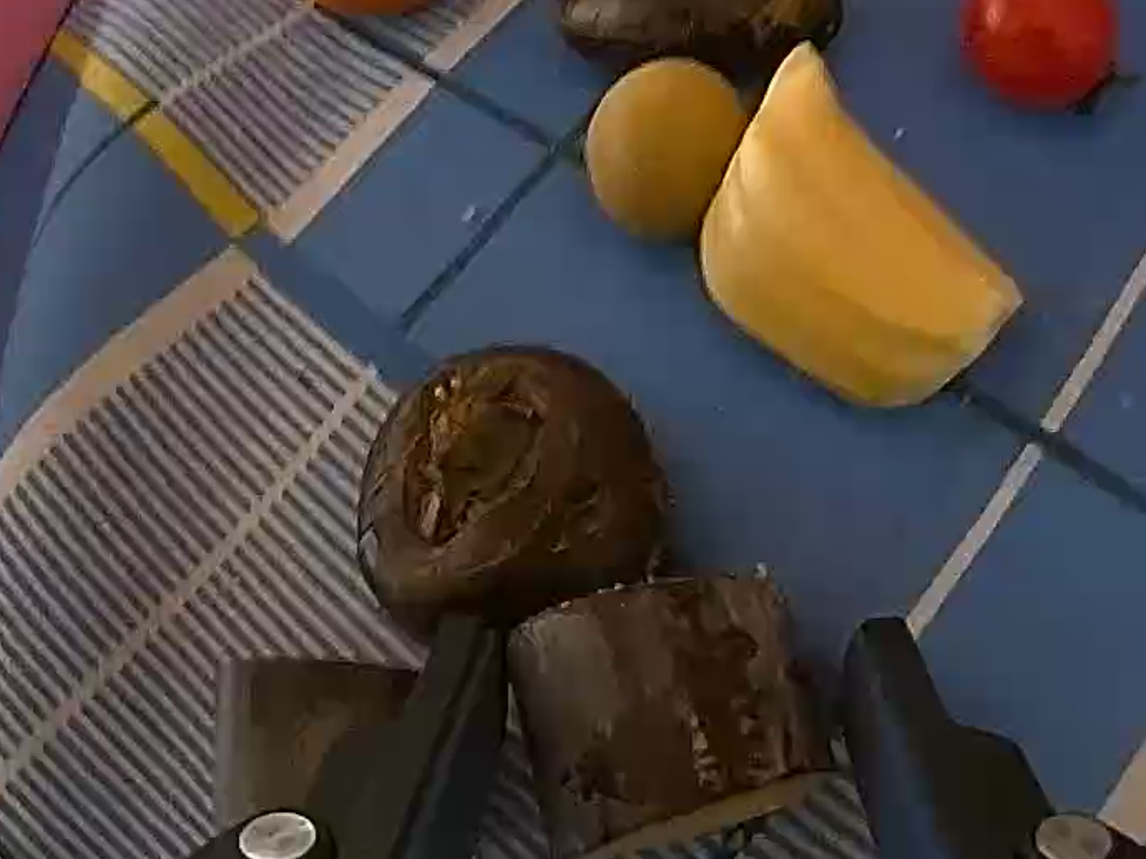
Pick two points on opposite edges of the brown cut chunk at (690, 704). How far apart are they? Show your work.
Actual size ≈ 3.4 cm
Edges: (526, 750), (809, 672)
Apparent size = √((809 - 526)² + (750 - 672)²) = 294 px
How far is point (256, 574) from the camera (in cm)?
15.7
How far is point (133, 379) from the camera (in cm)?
16.5
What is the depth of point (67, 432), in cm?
15.6
